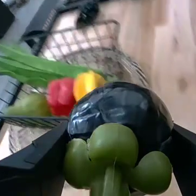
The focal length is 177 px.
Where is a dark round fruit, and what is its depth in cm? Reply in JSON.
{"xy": [120, 117], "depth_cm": 7.9}
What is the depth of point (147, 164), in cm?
7.5
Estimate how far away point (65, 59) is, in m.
0.561
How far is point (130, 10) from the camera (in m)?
0.586
